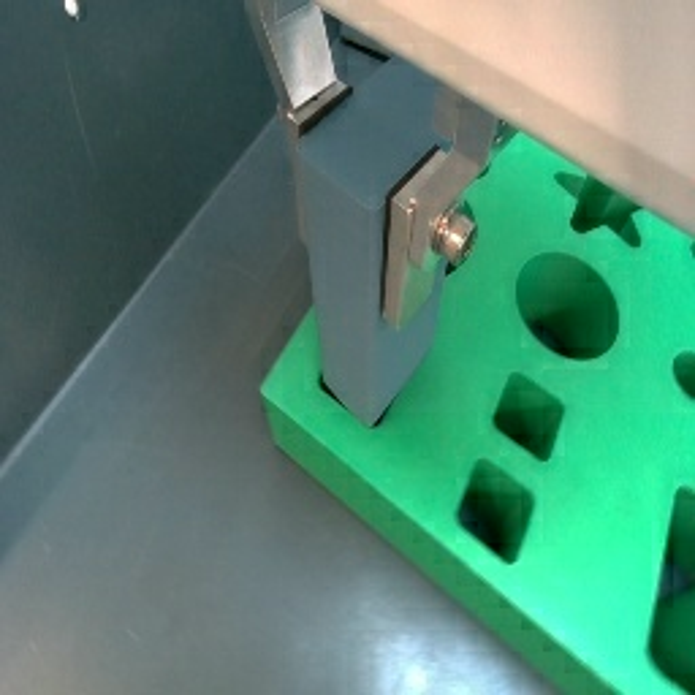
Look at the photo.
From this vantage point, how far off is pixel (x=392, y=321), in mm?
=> About 136 mm.
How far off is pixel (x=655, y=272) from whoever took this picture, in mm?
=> The depth is 228 mm.
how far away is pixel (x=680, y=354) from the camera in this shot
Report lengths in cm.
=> Approximately 20.9 cm.
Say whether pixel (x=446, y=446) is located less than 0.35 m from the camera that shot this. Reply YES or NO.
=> YES
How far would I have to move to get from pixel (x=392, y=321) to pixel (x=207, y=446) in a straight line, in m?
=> Best guess: 0.148 m.
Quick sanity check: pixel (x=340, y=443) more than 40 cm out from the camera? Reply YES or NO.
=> NO
